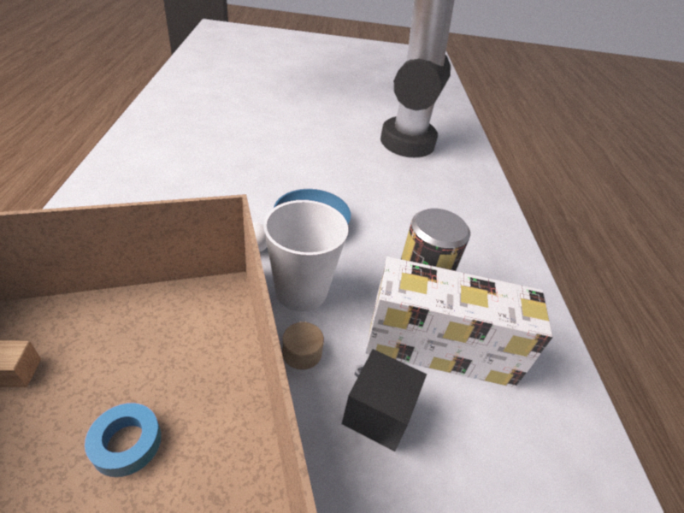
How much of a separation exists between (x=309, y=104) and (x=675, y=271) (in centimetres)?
198.8

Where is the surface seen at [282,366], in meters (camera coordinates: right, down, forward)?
(-0.045, 0.083, 0.329)

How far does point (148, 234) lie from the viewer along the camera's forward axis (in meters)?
0.47

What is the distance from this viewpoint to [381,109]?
95.6cm

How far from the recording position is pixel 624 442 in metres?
0.45

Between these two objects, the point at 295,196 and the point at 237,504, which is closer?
the point at 237,504

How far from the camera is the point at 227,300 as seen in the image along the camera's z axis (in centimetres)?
51.8

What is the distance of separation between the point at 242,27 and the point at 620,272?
185.6 cm

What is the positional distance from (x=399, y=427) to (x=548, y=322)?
18.0 centimetres

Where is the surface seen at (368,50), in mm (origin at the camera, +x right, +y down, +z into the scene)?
(73, -579, 1221)

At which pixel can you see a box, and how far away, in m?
[458, 322], 0.425 m

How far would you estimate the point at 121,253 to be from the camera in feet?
1.58

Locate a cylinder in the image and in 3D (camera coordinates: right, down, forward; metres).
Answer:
[303, 345], at (-0.041, 0.093, 0.454)

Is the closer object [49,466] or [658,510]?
[49,466]

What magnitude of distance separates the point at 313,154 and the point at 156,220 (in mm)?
383

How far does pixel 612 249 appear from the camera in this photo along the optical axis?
2.09 m

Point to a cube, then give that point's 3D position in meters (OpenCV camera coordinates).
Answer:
(383, 399), at (0.037, 0.128, 0.388)

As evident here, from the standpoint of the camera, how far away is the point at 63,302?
0.49 m

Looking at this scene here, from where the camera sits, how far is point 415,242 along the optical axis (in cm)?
47.1

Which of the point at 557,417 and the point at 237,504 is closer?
the point at 237,504
